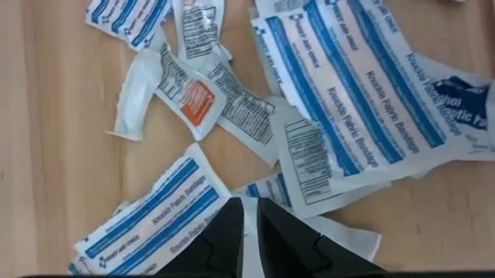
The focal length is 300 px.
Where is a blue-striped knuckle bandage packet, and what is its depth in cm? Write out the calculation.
Pixel: (358, 87)
Edge pixels: (303, 114), (416, 58)
Size in pixels = √((416 - 303)² + (114 - 58)²) = 126 px
Physical size ≈ 5.2 cm
Distance = focal length × physical size / size in pixels = 300 × 5.2 / 126 = 12.4 cm
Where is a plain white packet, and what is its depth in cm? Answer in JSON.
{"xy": [360, 240], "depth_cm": 13.2}
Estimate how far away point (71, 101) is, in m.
0.185
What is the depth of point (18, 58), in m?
0.201
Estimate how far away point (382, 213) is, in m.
0.131
